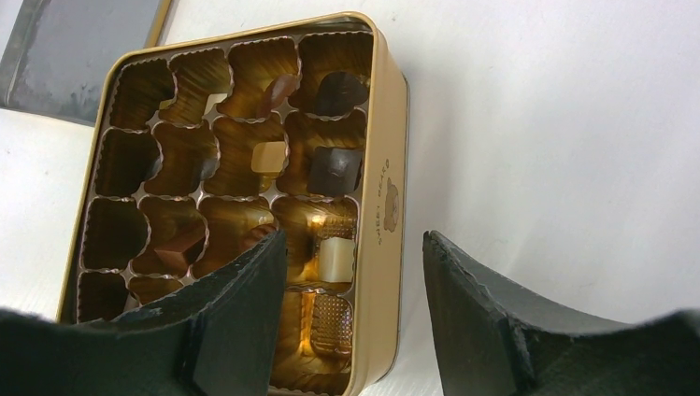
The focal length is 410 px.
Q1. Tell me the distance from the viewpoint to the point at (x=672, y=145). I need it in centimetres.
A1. The camera is 18.2 centimetres from the point at (x=672, y=145).

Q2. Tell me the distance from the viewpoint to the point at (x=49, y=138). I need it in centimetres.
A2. The camera is 35.8 centimetres from the point at (x=49, y=138).

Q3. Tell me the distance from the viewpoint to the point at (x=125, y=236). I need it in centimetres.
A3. The camera is 25.0 centimetres from the point at (x=125, y=236).

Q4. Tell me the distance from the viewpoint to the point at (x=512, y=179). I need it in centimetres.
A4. The camera is 20.6 centimetres from the point at (x=512, y=179).

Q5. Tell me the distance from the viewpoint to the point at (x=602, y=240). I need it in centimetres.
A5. The camera is 18.5 centimetres from the point at (x=602, y=240).

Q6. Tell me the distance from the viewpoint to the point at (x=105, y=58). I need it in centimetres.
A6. The camera is 34.6 centimetres from the point at (x=105, y=58).

